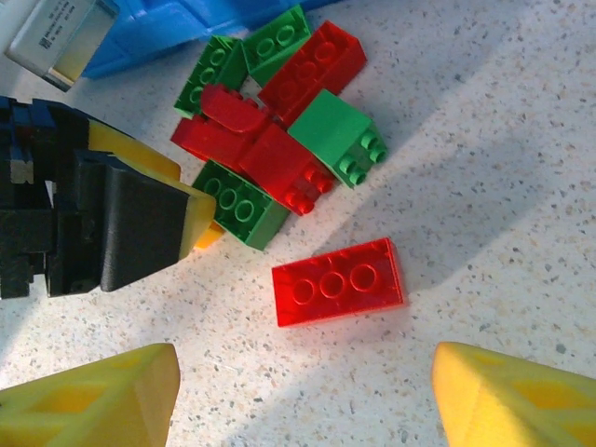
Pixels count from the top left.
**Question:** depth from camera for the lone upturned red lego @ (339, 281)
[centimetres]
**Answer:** It's roughly 18.0 centimetres from the lens.

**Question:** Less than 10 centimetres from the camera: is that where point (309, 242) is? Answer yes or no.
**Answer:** No.

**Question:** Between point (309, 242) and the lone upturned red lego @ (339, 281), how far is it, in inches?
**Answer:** roughly 1.6 inches

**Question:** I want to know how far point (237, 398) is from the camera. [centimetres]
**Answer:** It's about 20.8 centimetres away.

